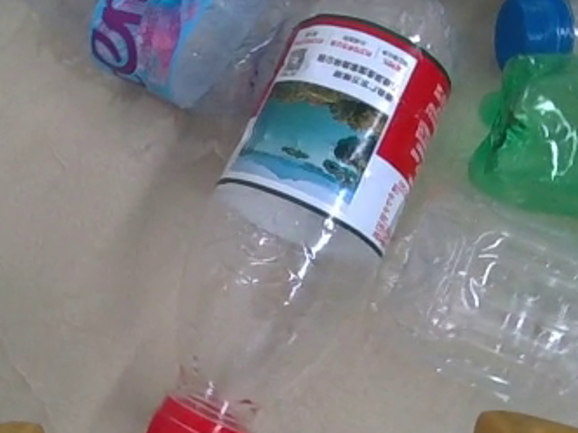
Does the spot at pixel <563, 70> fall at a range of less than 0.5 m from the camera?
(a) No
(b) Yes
(b)
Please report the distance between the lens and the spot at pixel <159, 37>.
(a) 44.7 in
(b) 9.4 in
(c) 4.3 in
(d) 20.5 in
(b)
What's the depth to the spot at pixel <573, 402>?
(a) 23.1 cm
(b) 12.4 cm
(a)
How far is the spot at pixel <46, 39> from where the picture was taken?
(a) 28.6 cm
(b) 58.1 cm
(a)
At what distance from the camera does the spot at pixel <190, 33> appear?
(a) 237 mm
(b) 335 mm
(a)
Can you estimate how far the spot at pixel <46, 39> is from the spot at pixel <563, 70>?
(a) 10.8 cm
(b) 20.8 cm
(b)
